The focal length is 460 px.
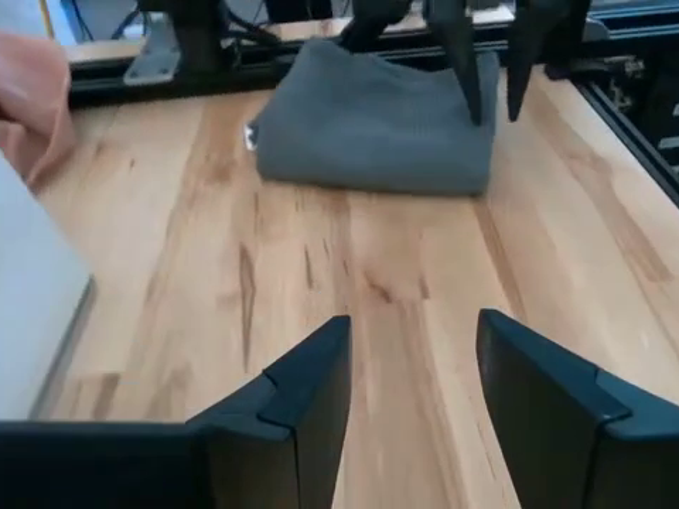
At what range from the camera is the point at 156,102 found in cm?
47.9

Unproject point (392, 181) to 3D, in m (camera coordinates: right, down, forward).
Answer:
(0.039, -0.054, 0.336)

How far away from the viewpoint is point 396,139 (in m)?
0.340

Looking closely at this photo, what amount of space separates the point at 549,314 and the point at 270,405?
236 mm

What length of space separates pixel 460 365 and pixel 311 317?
0.090 meters

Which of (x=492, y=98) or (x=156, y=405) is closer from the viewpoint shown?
(x=156, y=405)

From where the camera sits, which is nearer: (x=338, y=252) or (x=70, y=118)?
(x=338, y=252)

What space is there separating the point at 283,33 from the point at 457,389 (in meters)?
0.472

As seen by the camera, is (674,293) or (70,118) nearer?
(674,293)

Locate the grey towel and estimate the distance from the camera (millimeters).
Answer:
[374, 120], 360 millimeters

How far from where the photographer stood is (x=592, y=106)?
1.351ft

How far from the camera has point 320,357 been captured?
0.081m

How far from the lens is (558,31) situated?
0.445 meters

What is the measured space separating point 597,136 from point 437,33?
0.175 meters

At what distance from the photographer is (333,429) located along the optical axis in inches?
3.33

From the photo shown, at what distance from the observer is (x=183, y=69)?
0.479 meters

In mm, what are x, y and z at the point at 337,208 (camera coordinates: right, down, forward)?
(-1, -34, 342)

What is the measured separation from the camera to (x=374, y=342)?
258 millimetres
